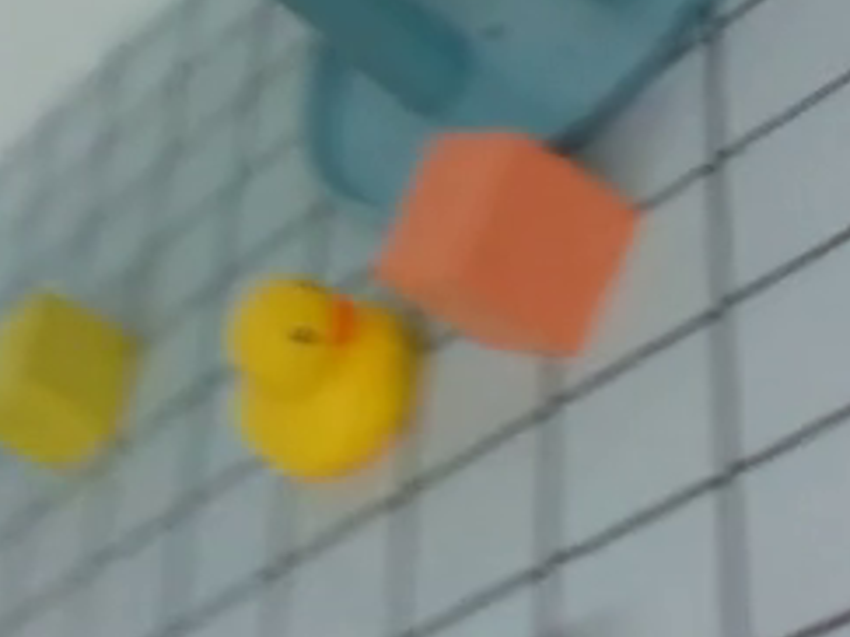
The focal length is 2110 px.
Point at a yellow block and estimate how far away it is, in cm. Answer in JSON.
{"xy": [57, 383], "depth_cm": 60.9}
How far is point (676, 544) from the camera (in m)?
0.381
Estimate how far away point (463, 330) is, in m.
0.451
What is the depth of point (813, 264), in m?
0.385
